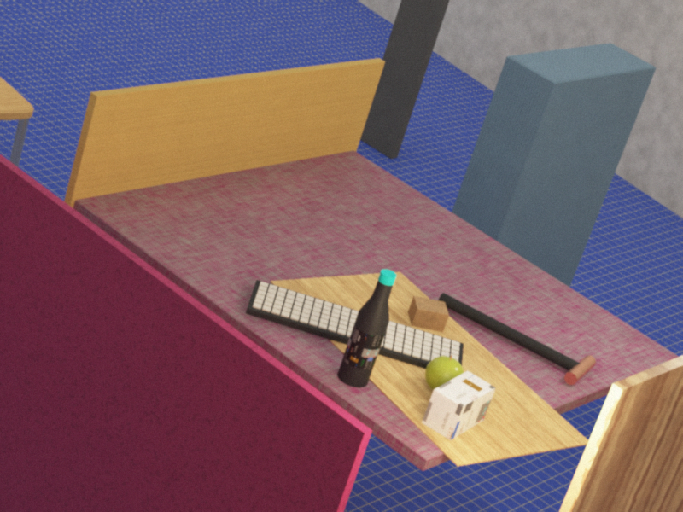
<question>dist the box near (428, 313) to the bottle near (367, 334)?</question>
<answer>0.34 meters</answer>
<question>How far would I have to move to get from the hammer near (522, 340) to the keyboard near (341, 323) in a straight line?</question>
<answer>0.41 meters</answer>
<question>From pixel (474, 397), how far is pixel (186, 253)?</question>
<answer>0.70 meters</answer>
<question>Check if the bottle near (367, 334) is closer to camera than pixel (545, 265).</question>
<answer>yes</answer>
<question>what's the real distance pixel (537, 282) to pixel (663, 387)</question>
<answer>0.99 meters</answer>
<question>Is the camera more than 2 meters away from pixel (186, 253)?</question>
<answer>yes</answer>
